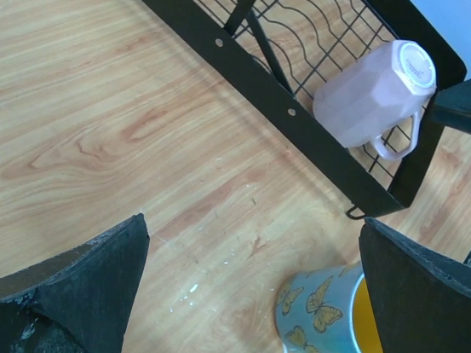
From the end effector fingertips to the handle at 389,155 it is thirty-two centimetres.
In the photo, the butterfly-print mug is found to the right of the gripper.
